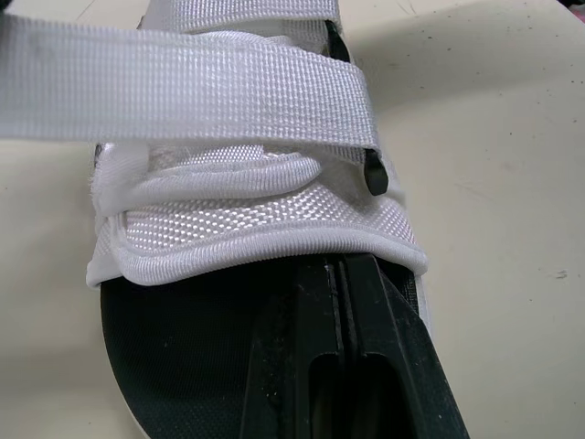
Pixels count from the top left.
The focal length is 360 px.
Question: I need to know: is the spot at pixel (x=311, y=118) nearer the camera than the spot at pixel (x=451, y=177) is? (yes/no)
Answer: Yes.

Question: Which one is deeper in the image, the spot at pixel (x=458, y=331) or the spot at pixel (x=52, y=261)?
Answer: spot at pixel (x=52, y=261)

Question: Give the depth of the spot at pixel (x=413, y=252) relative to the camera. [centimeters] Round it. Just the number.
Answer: 9

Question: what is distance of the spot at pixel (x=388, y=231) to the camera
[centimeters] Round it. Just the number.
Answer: 9

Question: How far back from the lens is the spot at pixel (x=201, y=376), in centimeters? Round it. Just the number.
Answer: 9

